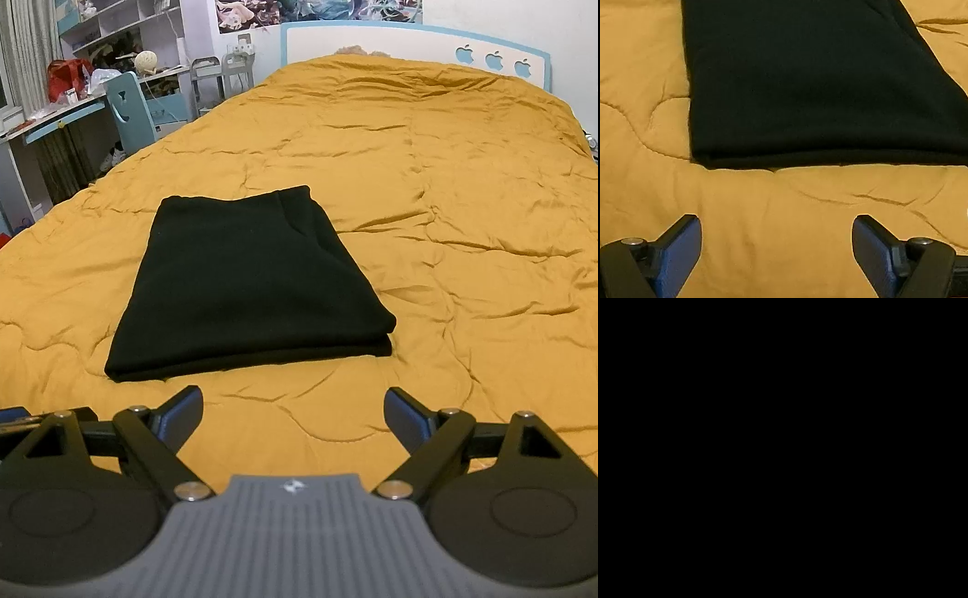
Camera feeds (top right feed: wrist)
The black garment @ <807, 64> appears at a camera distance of 35 cm.
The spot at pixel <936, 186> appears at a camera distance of 32 cm.
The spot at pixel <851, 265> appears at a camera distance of 25 cm.
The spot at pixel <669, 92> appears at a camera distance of 32 cm.
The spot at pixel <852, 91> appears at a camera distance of 34 cm.
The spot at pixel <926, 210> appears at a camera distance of 30 cm.
